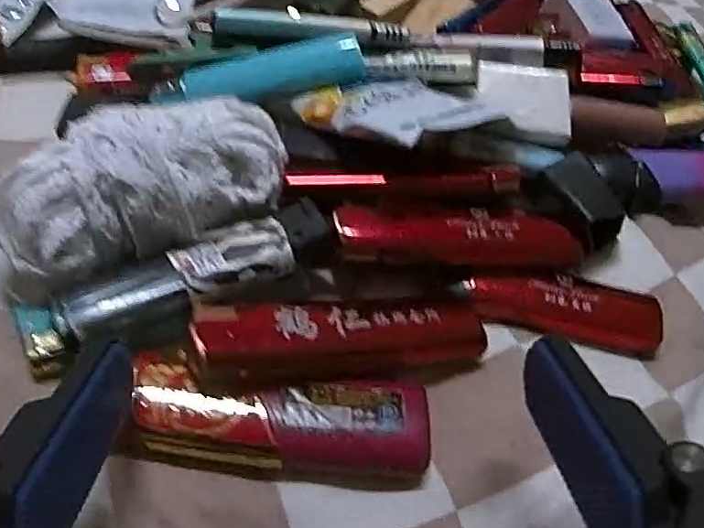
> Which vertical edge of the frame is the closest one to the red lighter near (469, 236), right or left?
right
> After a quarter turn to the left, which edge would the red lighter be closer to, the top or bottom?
top
